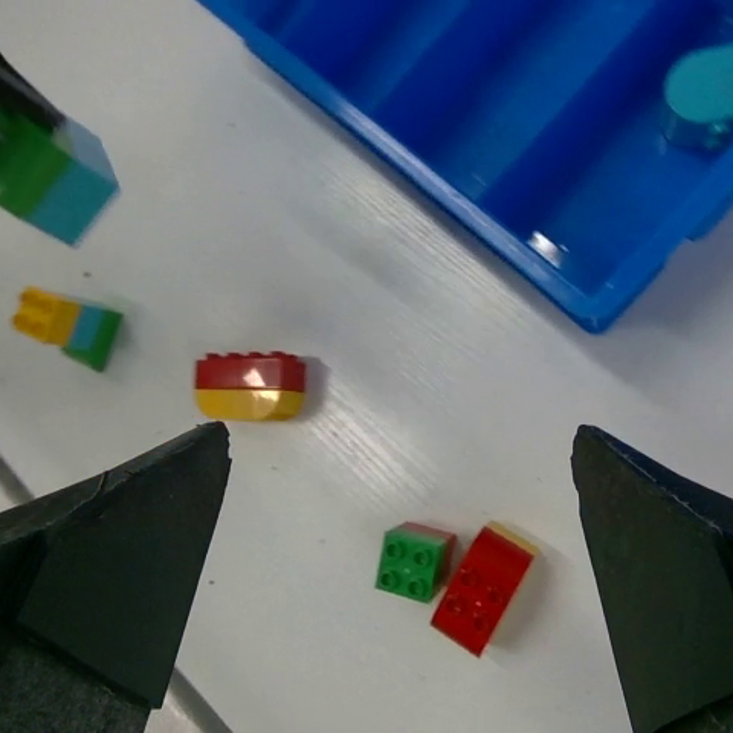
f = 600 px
To centre the blue tray @ (518, 107) in view, should the wrist camera pan right or left? right
To crop this photo so the teal lego @ (721, 87) stays in but the green brick @ (416, 553) is cut off, which side should I trim from, right or left? left
So that the arms' paths don't cross, which object should the left-hand arm in the image handle, the green brick @ (416, 553) or the teal lego @ (721, 87)? the green brick
